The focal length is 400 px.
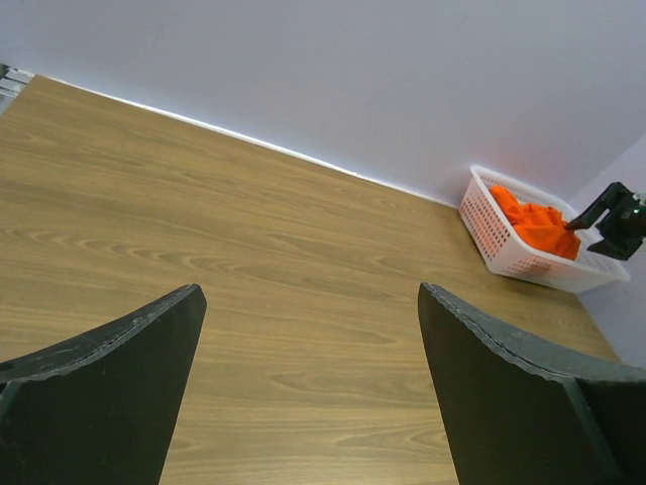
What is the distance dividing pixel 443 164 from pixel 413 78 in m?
0.217

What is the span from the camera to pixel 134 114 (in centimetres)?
62.3

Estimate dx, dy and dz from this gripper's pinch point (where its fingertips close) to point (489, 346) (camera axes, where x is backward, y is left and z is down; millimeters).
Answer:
(63, -42, 5)

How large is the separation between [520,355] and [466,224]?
824mm

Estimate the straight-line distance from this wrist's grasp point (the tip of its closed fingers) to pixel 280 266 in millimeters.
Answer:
392

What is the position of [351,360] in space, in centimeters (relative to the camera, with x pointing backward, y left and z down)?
(-48.5, -3.2, 13.7)

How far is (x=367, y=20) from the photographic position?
0.617m

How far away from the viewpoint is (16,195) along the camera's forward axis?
431 mm

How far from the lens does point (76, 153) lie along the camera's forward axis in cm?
51.2

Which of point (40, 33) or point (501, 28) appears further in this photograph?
point (501, 28)

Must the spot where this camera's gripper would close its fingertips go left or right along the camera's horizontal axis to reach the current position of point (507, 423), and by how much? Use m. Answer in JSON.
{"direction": "right", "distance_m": 0.042}

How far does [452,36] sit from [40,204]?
2.127 feet

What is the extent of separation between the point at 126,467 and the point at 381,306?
1.631 feet

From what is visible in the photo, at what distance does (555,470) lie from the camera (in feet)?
0.220

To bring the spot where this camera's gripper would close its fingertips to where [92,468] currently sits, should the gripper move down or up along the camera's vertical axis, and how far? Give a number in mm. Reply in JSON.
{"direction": "down", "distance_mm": 29}

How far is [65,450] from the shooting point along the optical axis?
7.1 centimetres

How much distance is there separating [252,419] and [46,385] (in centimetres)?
34.9

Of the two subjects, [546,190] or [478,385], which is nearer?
[478,385]

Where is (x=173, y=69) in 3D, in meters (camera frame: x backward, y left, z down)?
(-0.631, 0.246, -0.288)

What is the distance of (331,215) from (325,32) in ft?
0.953

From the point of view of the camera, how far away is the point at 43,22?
56.2 centimetres

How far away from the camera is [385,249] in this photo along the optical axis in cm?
67.6

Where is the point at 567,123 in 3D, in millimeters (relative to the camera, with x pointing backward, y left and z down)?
(-814, -504, -259)

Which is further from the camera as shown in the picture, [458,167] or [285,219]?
[458,167]

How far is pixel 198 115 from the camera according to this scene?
2.274 feet

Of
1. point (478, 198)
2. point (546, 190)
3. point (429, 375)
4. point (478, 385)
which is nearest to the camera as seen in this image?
point (478, 385)

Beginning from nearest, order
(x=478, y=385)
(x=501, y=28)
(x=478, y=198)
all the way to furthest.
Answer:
1. (x=478, y=385)
2. (x=501, y=28)
3. (x=478, y=198)
